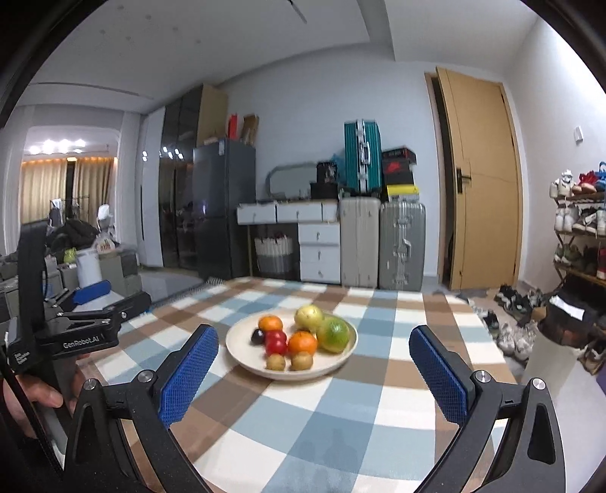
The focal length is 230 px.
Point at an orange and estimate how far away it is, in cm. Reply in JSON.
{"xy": [270, 323], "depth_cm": 36.4}
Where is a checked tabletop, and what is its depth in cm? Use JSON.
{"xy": [341, 417], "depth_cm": 20.4}
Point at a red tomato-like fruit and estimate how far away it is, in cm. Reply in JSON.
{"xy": [275, 341], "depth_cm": 30.8}
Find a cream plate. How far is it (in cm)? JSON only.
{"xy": [343, 360], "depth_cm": 27.2}
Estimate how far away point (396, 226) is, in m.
1.628
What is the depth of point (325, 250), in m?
1.884
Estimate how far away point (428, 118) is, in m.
1.765
